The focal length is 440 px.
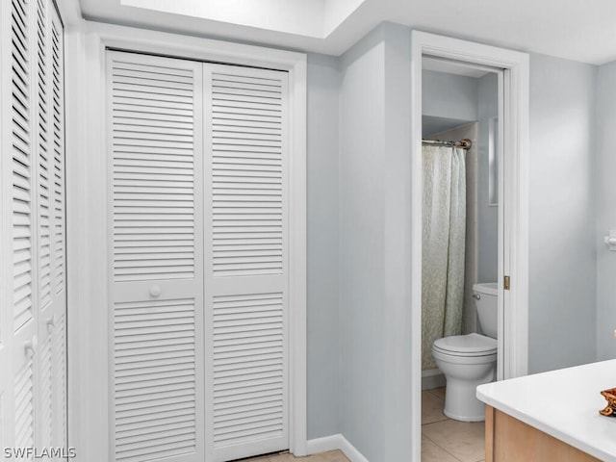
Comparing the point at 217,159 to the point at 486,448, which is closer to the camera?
the point at 486,448

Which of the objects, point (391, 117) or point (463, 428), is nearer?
point (391, 117)

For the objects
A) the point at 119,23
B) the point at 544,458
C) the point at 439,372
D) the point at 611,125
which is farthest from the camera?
the point at 439,372

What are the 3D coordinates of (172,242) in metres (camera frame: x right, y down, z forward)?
(-0.70, 0.06, 2.27)

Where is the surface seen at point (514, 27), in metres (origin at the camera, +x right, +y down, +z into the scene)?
(1.03, -1.01, 2.19)

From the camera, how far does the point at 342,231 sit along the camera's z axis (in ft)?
8.43

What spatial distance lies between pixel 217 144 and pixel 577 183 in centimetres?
218

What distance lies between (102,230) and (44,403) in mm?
858

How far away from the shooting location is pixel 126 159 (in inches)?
86.4

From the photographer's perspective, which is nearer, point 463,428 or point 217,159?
point 217,159

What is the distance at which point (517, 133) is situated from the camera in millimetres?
2494

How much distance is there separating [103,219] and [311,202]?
3.56ft

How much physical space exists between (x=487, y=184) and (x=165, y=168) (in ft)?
7.90

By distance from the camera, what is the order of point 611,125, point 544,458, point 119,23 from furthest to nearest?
point 611,125 → point 119,23 → point 544,458

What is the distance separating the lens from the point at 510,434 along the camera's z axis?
3.95 ft

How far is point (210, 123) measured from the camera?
2.33 meters

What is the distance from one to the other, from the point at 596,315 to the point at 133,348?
2.75 meters

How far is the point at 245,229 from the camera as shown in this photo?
241 cm

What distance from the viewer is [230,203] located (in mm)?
2381

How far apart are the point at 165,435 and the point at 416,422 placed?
50.6 inches

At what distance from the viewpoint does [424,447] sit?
257 cm

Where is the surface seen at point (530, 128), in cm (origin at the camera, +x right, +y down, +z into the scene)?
(129, -59, 254)

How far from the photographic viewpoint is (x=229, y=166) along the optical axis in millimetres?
2377
